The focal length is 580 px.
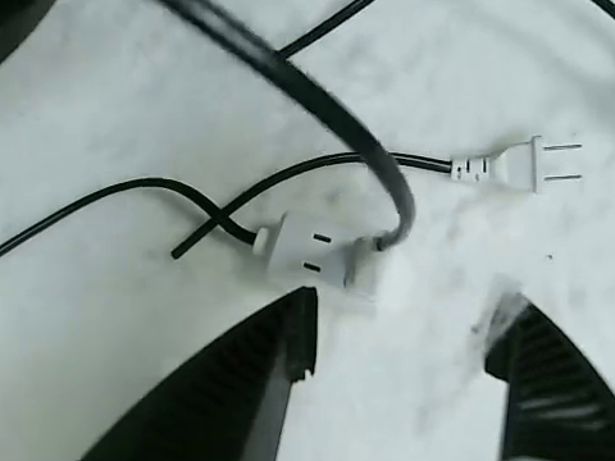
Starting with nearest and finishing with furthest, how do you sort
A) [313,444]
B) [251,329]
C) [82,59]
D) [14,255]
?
[251,329], [313,444], [14,255], [82,59]

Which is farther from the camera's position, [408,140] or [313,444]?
[408,140]

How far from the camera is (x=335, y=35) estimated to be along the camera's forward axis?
274 millimetres

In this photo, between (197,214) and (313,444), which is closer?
(313,444)

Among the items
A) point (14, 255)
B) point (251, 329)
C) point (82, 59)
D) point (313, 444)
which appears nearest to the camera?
point (251, 329)

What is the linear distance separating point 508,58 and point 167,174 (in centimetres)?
16.4

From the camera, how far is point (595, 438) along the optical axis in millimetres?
83

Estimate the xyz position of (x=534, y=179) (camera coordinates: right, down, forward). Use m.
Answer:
(0.095, -0.021, 0.238)

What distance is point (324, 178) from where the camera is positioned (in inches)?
9.88

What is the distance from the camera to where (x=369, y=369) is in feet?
0.744

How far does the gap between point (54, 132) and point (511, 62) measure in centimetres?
20.7

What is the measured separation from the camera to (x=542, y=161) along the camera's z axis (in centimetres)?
23.7

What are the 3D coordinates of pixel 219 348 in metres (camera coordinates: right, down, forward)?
(-0.018, 0.024, 0.118)

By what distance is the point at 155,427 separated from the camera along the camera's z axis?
0.093 meters

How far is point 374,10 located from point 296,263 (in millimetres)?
132

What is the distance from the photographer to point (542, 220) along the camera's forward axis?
243mm

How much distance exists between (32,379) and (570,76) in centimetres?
26.2

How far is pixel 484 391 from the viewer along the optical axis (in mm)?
223

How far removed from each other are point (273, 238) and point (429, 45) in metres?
0.119

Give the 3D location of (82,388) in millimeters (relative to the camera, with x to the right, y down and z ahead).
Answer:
(-85, 60, 227)

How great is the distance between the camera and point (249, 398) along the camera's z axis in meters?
0.101

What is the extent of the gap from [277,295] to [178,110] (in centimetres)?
9.5
